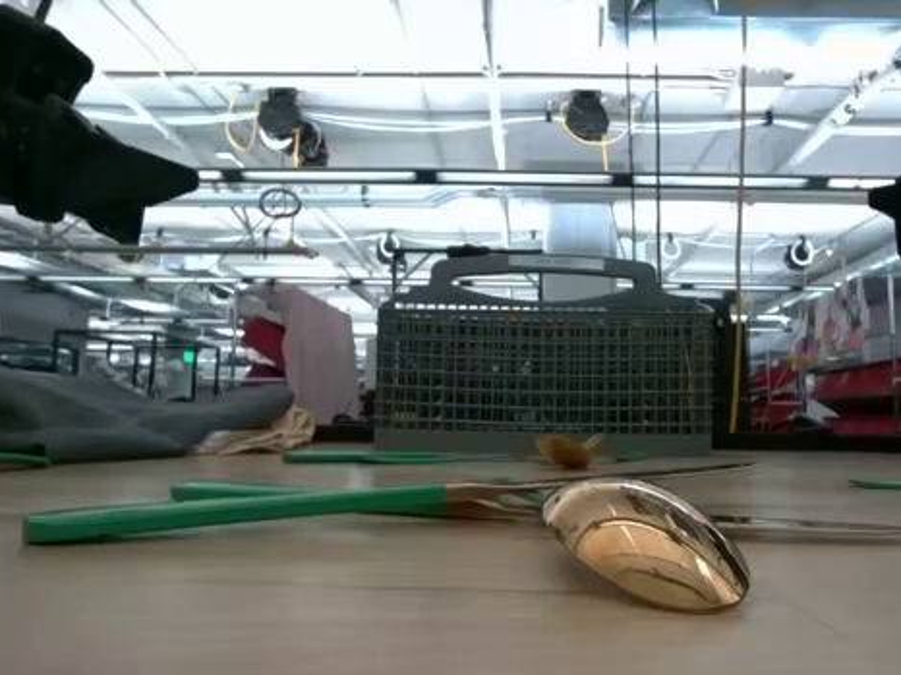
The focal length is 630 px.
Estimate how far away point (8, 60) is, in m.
0.358
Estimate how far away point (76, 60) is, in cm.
39.7
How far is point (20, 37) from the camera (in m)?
0.359
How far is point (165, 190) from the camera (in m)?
0.379
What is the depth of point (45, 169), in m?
0.350
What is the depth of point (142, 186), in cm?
37.0
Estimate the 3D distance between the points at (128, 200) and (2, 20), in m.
0.114
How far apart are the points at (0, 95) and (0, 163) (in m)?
0.041
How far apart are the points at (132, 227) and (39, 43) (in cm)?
13.2
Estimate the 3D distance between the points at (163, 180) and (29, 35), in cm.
10.5
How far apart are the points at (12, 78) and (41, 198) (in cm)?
7.7
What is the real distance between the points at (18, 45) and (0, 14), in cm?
2.1
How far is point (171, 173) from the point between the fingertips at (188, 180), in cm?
1.0
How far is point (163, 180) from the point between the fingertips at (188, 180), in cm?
1.4
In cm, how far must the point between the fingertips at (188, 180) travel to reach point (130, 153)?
3.3
